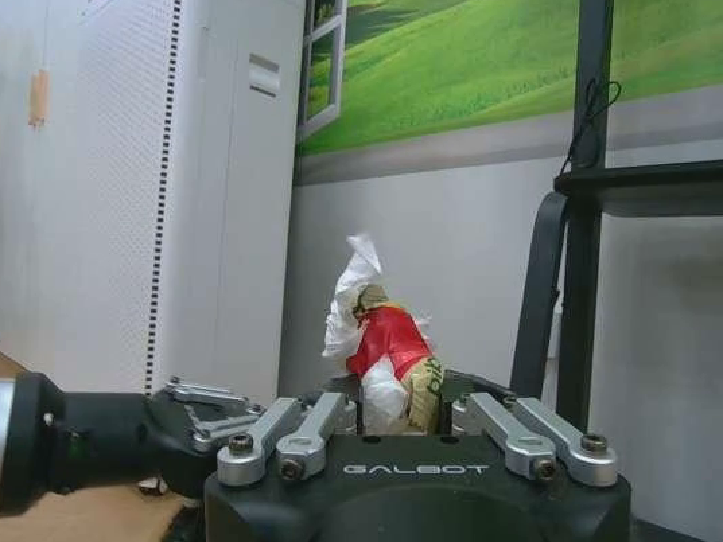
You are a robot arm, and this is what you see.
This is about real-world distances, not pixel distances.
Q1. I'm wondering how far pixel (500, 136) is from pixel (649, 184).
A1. 50.3 cm.

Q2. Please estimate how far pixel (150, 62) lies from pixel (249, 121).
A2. 21.8 cm.

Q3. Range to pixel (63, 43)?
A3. 153.5 cm.

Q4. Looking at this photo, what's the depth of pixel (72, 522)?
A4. 86.8 cm.

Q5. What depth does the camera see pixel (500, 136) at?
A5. 106.7 cm.

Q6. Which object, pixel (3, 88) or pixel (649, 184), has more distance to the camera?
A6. Pixel (3, 88).

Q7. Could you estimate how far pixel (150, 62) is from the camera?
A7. 102.8 cm.

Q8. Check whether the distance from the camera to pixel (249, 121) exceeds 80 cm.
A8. Yes.

